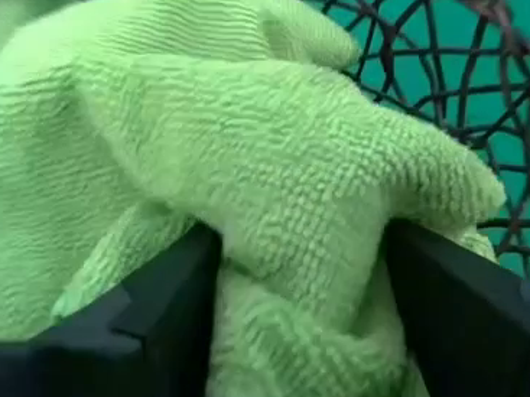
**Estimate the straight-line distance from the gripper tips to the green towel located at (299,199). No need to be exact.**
3 cm

